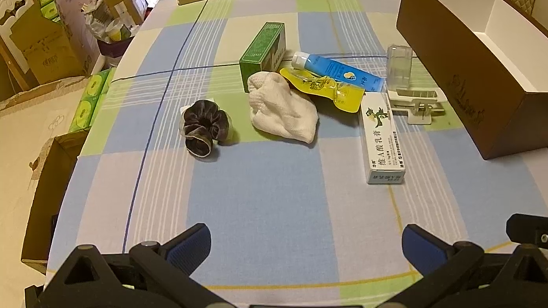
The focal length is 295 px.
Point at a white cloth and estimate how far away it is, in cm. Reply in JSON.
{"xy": [281, 111], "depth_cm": 31.9}
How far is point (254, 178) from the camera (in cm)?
30.9
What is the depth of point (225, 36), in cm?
48.9
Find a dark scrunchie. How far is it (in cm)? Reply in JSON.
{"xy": [203, 127], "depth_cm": 30.9}
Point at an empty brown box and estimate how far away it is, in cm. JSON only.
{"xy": [496, 109], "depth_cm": 29.0}
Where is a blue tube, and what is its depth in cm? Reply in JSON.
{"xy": [340, 70], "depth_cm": 41.6}
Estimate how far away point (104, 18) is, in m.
0.869
